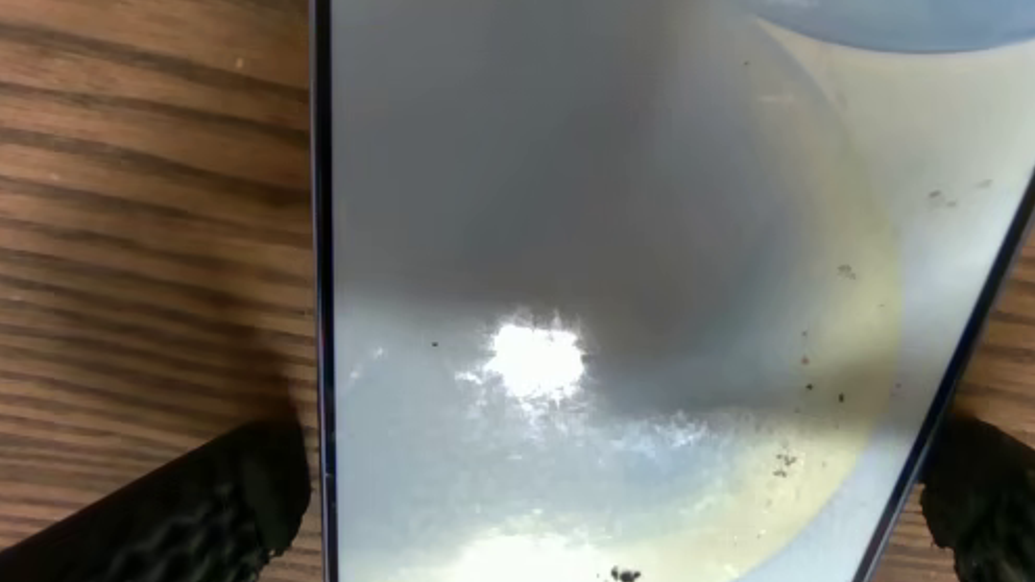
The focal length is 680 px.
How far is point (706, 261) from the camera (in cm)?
7.3
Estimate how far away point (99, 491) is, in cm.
9.9
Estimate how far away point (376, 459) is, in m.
0.09
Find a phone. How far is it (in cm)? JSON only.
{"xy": [706, 65], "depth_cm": 6.4}
